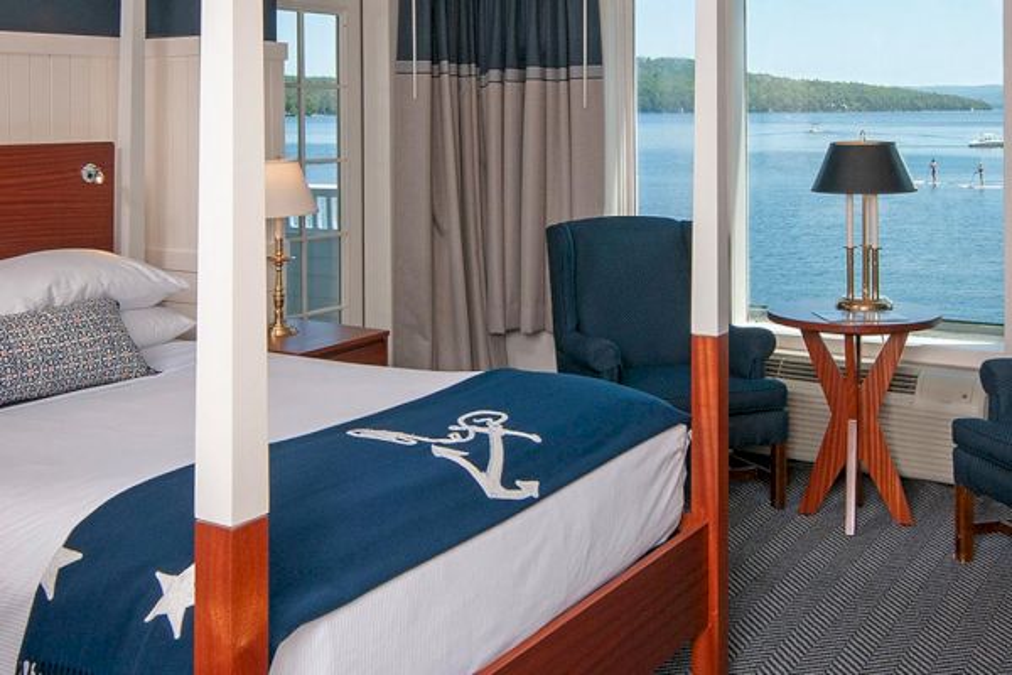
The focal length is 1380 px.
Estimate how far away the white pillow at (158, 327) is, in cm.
395.3
